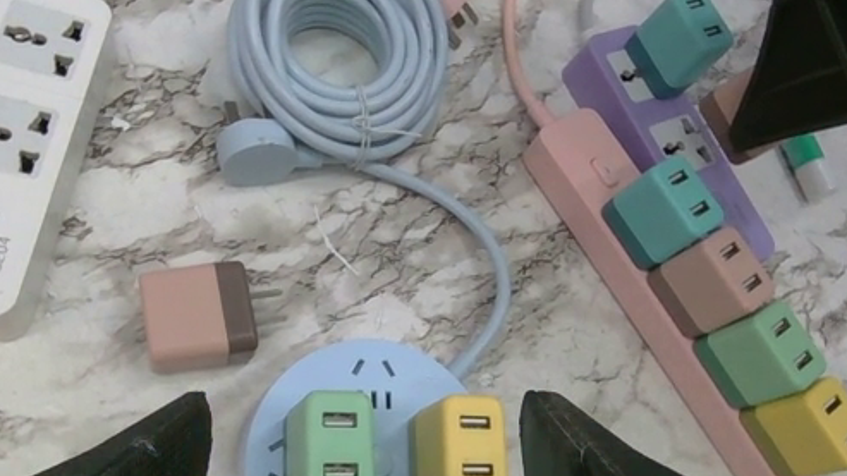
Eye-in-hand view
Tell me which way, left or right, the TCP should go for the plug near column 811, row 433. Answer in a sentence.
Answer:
With the gripper as reference, the plug near column 811, row 433 sits to the right.
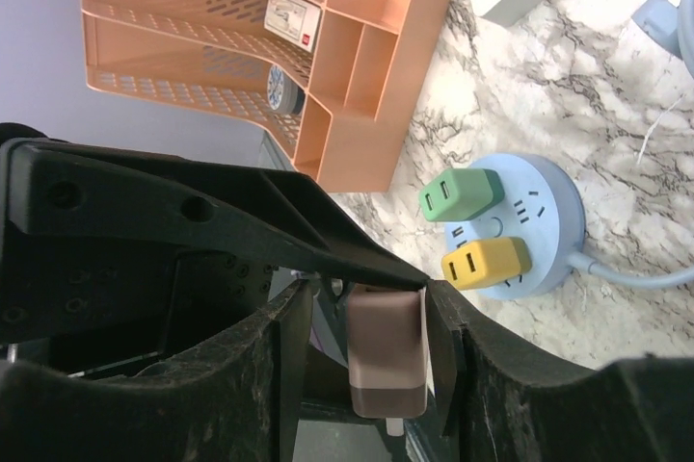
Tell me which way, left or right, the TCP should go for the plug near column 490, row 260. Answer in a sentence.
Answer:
With the gripper as reference, the plug near column 490, row 260 sits to the right.
